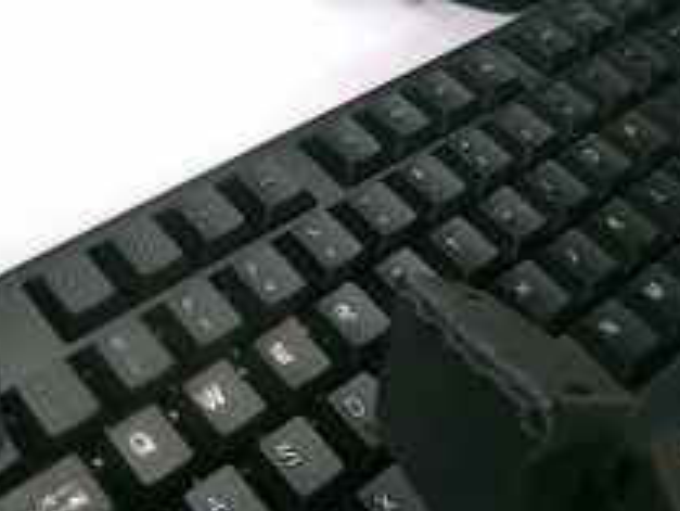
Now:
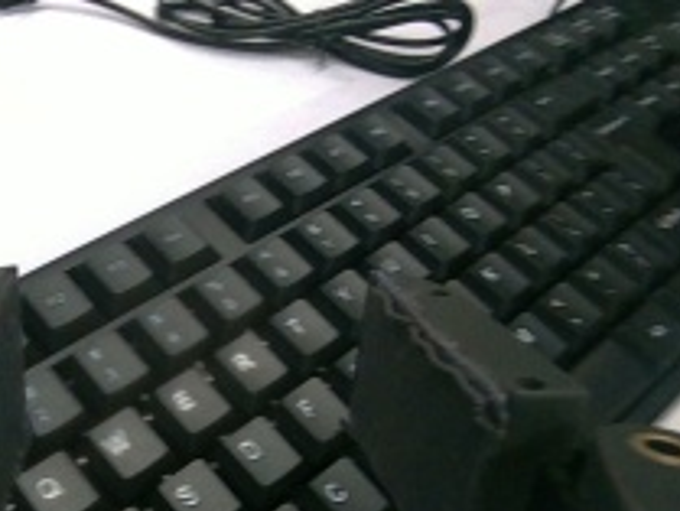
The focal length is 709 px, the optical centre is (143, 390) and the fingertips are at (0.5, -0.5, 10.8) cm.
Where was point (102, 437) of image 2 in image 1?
[196, 391]
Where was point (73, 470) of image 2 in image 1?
[166, 424]
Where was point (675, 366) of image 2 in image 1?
out of view
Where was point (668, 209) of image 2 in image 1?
out of view
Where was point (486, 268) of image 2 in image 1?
[611, 216]
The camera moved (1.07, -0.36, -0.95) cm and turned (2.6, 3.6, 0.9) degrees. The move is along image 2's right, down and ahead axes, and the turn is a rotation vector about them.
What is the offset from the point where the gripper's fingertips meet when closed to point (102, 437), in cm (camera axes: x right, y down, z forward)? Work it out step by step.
Match in image 1: (196, 391)
Lens distortion: small
With the camera's turn undone = (196, 391) rotated by (-2.6, -3.6, -0.9) degrees = (152, 423)
Disparity in x = 152 - 102 = 50 px
Pixels from centre = 152 - 143 = 9 px
Depth = (focal length × move right - pixels from centre × move ahead) / disparity = (709 × 1.07 - 9 × (-0.95)) / 50 = (758.63 - (-8.55)) / 50 = 767.18 / 50 = 15.3 cm
Right of the camera = (x - centre x) × depth / focal length = (102 - 143) × 15.3 / 709 = -0.9 cm
Down from the camera = (y - centre y) × depth / focal length = (437 - 390) × 15.3 / 709 = 1.0 cm
From the fingertips = (right, down, depth) - fingertips = (-0.9, 1.0, 15.3) - (0.5, -0.5, 10.8) = (-1.4, 1.5, 4.5) cm
Between the fingers? no
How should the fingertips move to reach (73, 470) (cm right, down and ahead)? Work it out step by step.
Match in image 1: (166, 424)
Lens distortion: small
With the camera's turn undone = (166, 424) rotated by (-2.6, -3.6, -0.9) degrees = (122, 456)
Disparity in x = 122 - 73 = 49 px
Pixels from centre = 122 - 143 = -21 px
Depth = (focal length × move right - pixels from centre × move ahead) / disparity = (709 × 1.07 - (-21) × (-0.95)) / 49 = (758.63 - 19.95) / 49 = 738.68 / 49 = 15.1 cm
Right of the camera = (x - centre x) × depth / focal length = (73 - 143) × 15.1 / 709 = -1.5 cm
Down from the camera = (y - centre y) × depth / focal length = (470 - 390) × 15.1 / 709 = 1.7 cm
From the fingertips = (right, down, depth) - fingertips = (-1.5, 1.7, 15.1) - (0.5, -0.5, 10.8) = (-2.0, 2.2, 4.3) cm
Between the fingers? no
